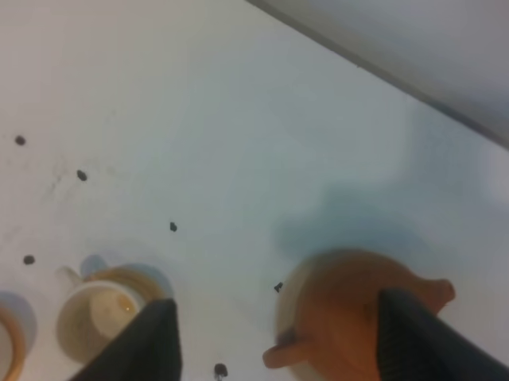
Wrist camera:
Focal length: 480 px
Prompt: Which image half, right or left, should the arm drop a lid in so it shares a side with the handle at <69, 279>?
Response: left

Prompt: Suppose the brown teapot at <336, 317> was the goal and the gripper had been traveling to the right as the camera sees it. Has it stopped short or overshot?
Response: stopped short

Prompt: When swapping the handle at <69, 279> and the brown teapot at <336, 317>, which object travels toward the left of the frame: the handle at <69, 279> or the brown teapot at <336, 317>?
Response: the brown teapot

